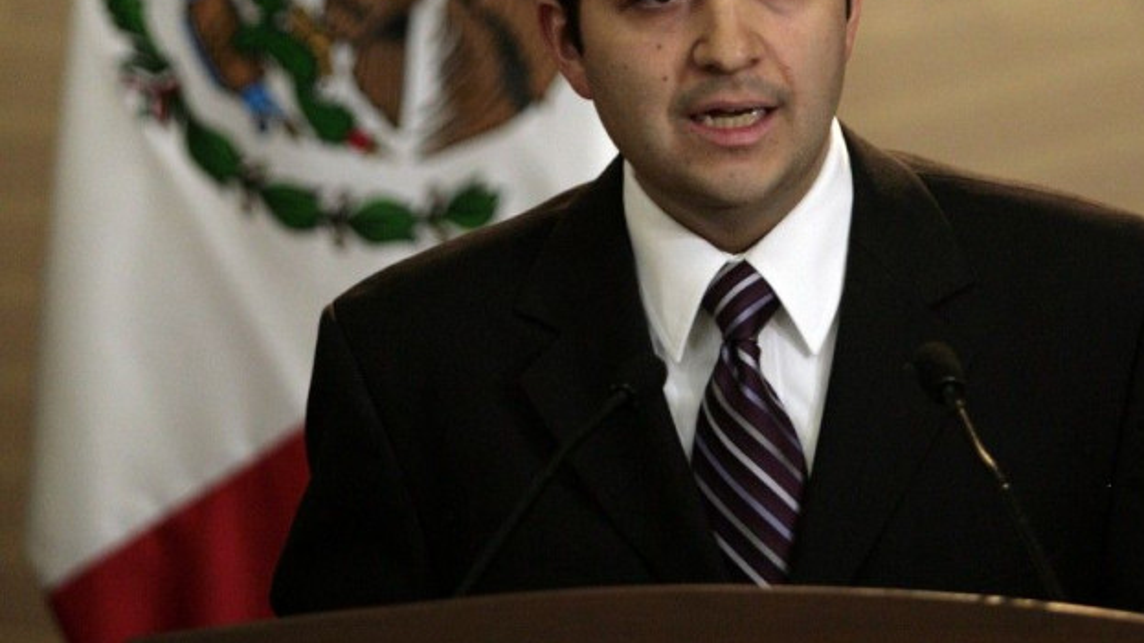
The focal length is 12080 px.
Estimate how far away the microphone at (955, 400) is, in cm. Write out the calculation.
Edge pixels: (927, 342), (1047, 602)
Real span across the line of sight ~ 13.4 cm
Span in pixels = sqrt((1047 - 927)**2 + (602 - 342)**2) = 286 px
Distance = focal length * real span / span in pixels = 12080 * 13.4 / 286 = 566.0 cm
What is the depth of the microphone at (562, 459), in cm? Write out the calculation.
Edge pixels: (653, 358), (454, 596)
Real span across the line of sight ~ 14.6 cm
Span in pixels = sqrt((653 - 454)**2 + (596 - 358)**2) = 310 px
Distance = focal length * real span / span in pixels = 12080 * 14.6 / 310 = 568.9 cm
